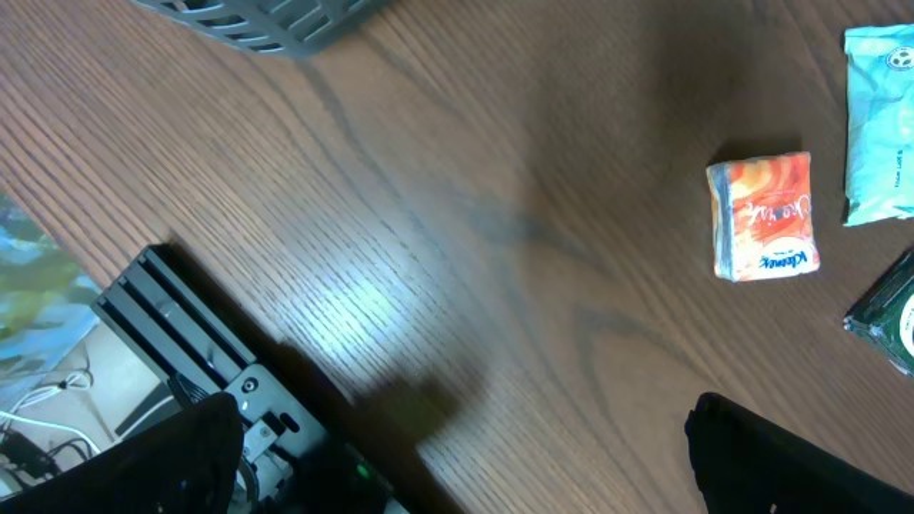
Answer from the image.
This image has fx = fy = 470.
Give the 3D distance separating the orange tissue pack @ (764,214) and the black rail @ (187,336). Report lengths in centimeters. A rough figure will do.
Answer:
37 centimeters
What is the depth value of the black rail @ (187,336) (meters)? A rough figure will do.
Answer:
0.31 meters
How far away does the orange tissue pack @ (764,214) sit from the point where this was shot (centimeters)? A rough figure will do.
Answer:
27 centimeters
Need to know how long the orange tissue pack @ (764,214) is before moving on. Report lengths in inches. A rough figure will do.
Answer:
3 inches
